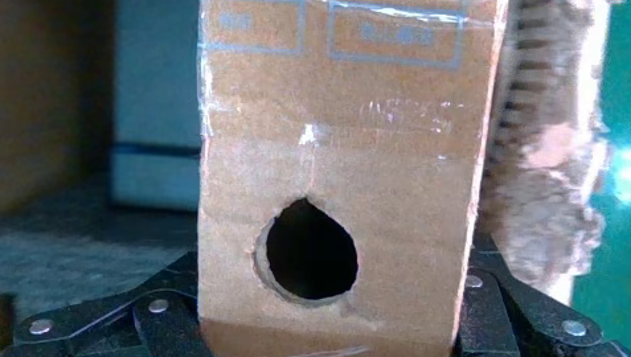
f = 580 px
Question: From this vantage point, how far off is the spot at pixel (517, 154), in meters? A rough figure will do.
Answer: 0.18

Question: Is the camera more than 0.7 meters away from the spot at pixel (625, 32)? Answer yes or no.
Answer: no

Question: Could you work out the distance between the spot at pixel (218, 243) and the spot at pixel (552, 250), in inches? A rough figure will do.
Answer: 5

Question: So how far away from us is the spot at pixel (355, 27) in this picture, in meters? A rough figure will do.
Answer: 0.09

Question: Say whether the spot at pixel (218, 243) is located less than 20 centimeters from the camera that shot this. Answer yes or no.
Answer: yes

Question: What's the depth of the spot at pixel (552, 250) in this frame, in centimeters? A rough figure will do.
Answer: 19

